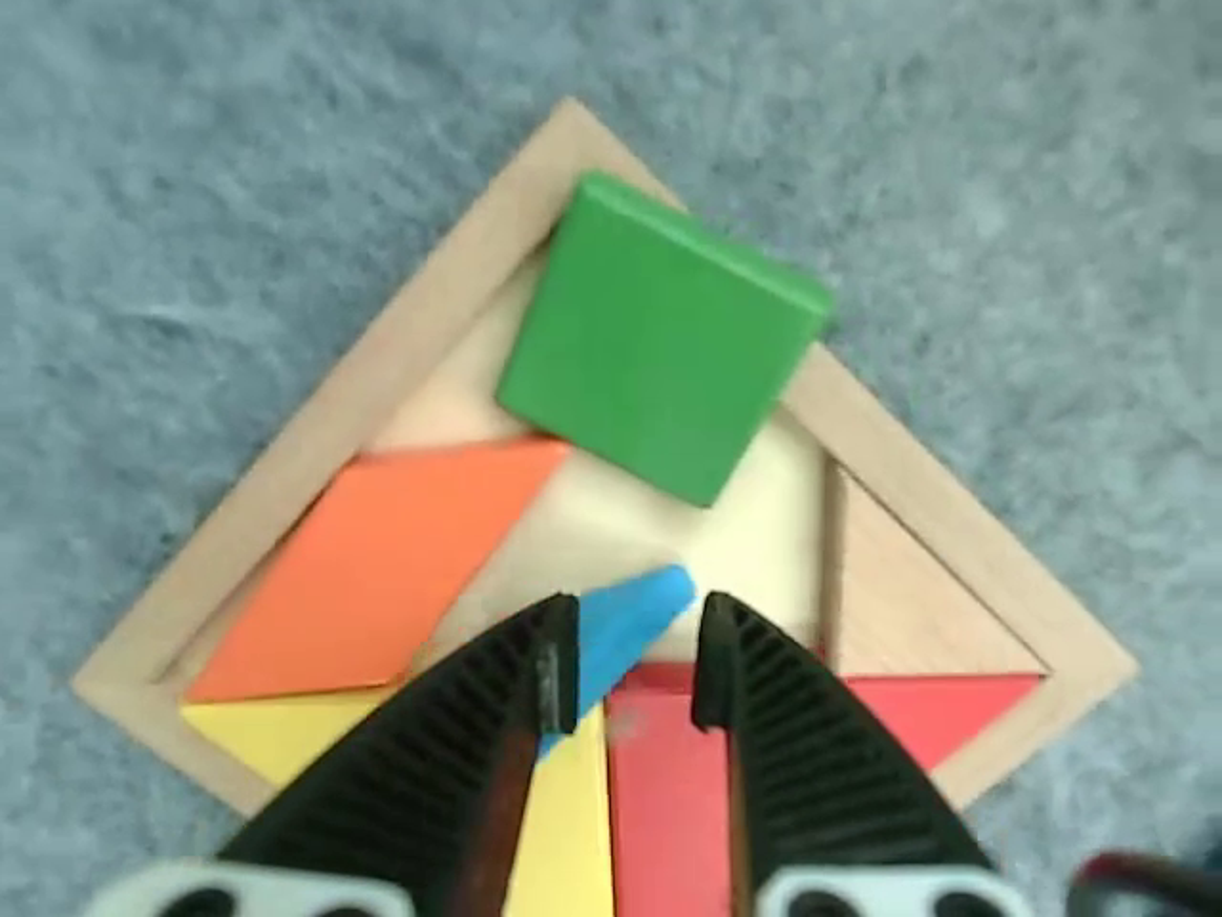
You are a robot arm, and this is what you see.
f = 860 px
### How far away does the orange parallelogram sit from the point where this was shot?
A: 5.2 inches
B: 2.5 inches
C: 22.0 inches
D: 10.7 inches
A: 5.2 inches

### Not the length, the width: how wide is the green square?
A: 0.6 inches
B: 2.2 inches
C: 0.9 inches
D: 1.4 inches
D: 1.4 inches

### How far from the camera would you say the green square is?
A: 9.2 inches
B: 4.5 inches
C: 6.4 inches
B: 4.5 inches

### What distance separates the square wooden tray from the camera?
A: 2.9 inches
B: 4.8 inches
B: 4.8 inches

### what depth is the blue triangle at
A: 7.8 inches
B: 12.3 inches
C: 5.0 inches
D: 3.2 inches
C: 5.0 inches

